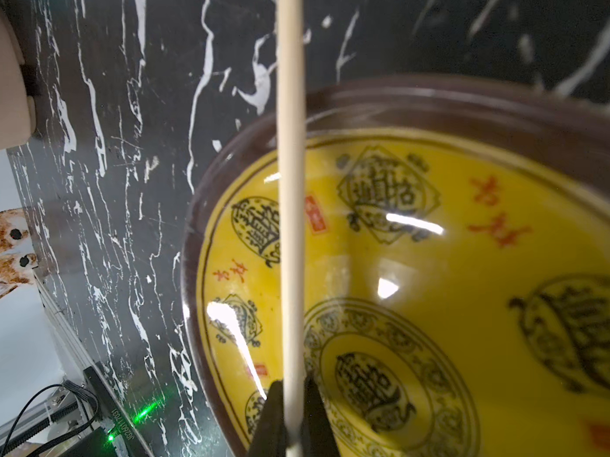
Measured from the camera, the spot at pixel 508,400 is 6.1 cm away.
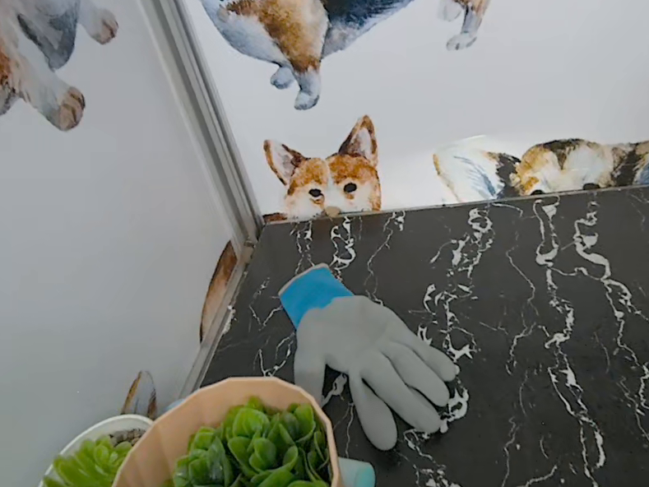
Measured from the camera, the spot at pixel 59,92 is 46.5 cm away.
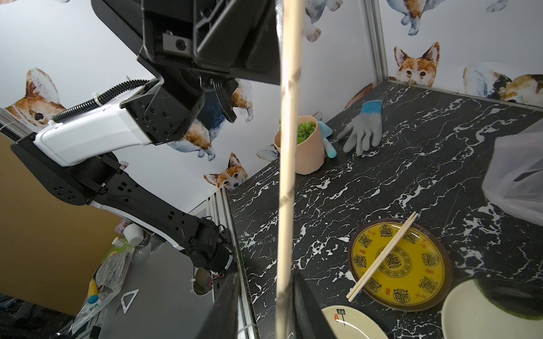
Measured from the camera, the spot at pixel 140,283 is 66.0 cm away.
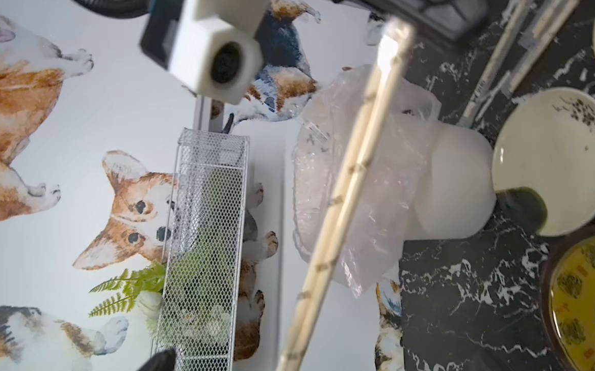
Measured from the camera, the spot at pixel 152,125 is 69.3 cm away.
